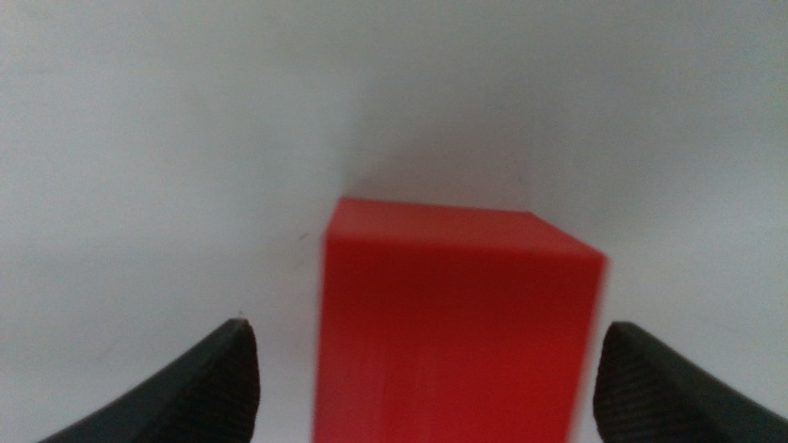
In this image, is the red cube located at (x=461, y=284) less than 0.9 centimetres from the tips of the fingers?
No.
